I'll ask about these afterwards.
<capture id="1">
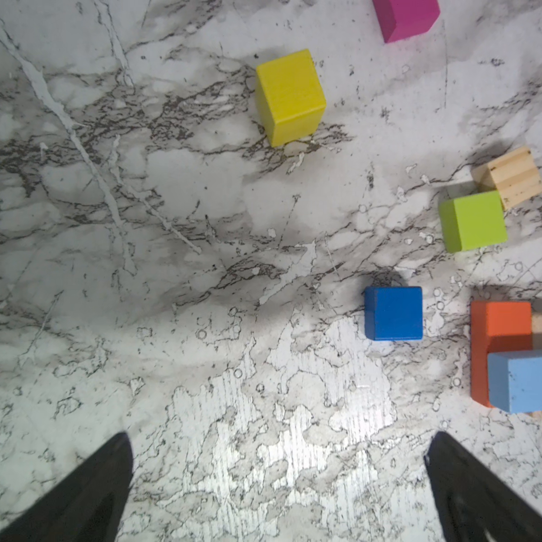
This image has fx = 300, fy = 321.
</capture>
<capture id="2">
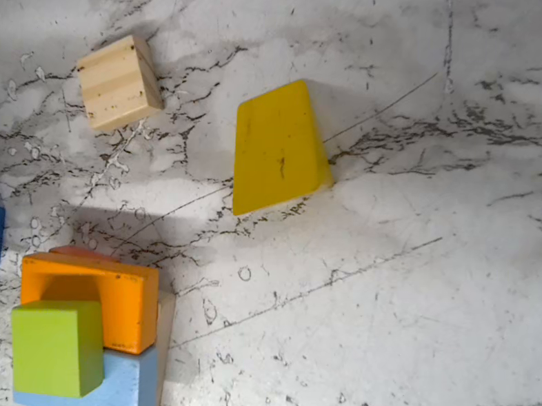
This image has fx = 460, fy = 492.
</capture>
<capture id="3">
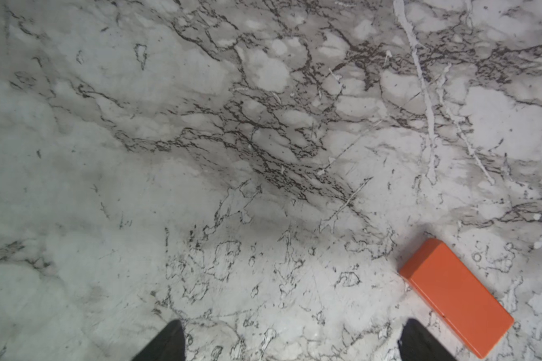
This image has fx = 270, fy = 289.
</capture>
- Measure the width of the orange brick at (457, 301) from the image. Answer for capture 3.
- 1.2 inches
